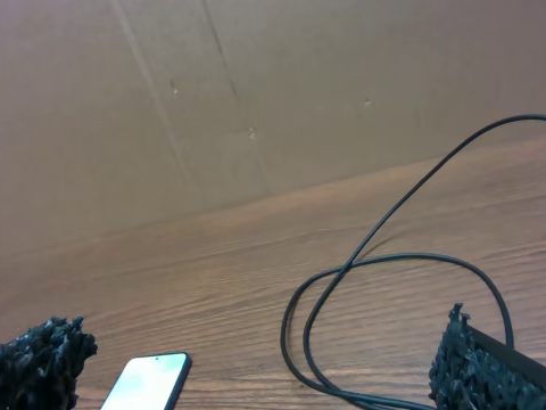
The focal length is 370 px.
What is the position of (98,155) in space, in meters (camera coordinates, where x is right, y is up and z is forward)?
(-0.330, 0.094, 0.685)

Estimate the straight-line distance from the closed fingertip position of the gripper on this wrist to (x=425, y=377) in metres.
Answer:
0.231

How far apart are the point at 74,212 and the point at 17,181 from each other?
13.3 cm

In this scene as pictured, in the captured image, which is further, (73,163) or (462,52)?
(73,163)

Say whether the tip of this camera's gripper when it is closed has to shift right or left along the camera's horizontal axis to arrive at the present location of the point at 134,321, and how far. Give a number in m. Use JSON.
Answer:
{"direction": "left", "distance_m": 0.168}

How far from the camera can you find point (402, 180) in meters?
0.554

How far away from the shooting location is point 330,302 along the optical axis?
1.227 feet

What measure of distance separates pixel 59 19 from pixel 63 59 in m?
0.062

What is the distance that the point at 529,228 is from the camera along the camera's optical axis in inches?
14.78

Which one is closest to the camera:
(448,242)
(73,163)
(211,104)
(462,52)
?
(448,242)

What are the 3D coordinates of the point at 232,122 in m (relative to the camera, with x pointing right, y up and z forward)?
(-0.067, 0.137, 0.613)

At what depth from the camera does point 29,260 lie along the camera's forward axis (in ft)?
2.538

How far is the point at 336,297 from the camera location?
377 millimetres

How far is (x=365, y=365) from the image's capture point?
0.977 feet

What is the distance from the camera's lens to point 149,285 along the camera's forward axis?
517 mm

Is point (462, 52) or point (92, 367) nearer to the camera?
point (92, 367)

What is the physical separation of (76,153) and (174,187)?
201mm

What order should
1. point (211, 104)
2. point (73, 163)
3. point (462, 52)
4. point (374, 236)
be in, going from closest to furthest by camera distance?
point (374, 236) → point (462, 52) → point (211, 104) → point (73, 163)

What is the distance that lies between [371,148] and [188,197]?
0.342 metres

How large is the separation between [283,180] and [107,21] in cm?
38.1

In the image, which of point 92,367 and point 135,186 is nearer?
point 92,367

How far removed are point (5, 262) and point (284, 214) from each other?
0.673 meters

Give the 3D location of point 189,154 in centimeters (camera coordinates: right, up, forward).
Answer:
(-14.9, 9.0, 65.3)

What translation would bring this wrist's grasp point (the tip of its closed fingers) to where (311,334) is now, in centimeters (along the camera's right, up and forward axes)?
(3.8, -8.5, 24.9)

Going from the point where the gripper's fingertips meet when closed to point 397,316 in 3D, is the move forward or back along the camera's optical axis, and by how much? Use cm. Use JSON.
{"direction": "forward", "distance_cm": 23.6}

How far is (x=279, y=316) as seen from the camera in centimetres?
37.9

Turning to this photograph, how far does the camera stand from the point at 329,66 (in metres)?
0.550
